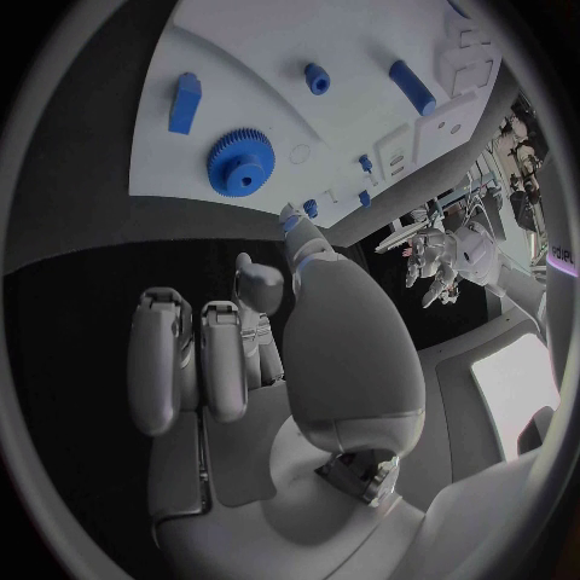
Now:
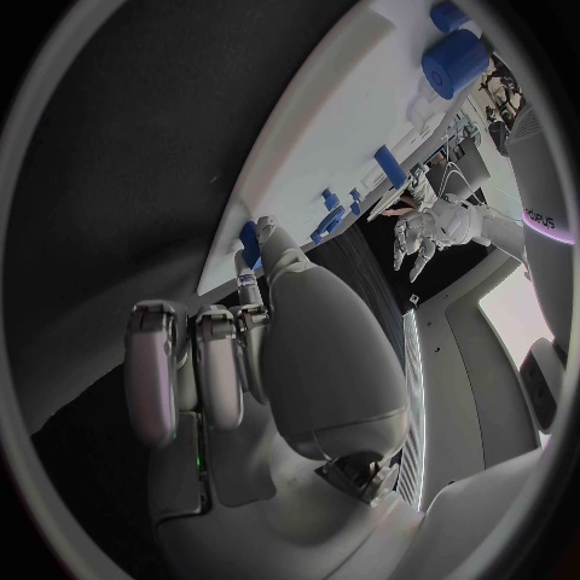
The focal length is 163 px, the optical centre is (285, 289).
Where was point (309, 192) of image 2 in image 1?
[292, 50]
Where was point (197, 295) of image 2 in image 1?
[134, 202]
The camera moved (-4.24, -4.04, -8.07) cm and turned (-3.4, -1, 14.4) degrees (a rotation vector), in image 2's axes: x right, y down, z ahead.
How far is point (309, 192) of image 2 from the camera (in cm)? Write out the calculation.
Same point in image 1: (292, 50)
Lens distortion: too large to triangulate
Depth ≈ 12.6 cm
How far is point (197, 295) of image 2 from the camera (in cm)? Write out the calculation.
Same point in image 1: (134, 202)
Lens distortion: too large to triangulate
Depth ≈ 18.5 cm
